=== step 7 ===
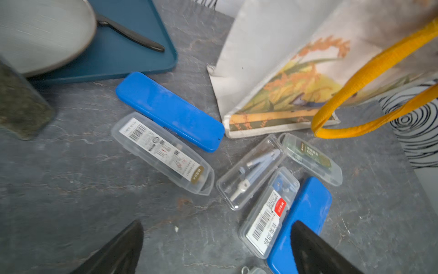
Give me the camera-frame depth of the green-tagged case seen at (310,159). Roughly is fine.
approximately 279 mm

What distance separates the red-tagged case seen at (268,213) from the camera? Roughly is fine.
approximately 211 mm

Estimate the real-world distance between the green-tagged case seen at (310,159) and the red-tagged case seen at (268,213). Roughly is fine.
approximately 135 mm

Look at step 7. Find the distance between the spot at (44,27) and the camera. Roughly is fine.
approximately 208 mm

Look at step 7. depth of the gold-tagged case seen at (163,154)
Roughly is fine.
approximately 193 mm

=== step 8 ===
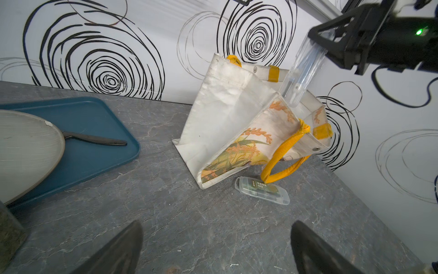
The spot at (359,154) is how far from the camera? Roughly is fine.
approximately 568 mm

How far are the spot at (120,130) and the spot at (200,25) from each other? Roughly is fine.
approximately 364 mm

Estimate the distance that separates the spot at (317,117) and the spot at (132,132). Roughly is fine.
approximately 450 mm

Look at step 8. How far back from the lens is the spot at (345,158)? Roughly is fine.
approximately 605 mm

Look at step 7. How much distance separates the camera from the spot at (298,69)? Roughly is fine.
approximately 185 mm

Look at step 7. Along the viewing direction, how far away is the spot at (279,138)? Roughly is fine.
approximately 287 mm

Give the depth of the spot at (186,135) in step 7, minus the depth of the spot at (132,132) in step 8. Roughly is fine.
-150 mm

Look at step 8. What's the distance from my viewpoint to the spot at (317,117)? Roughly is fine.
approximately 373 mm

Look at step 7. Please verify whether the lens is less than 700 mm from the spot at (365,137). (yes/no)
yes

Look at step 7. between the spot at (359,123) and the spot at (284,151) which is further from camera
the spot at (359,123)

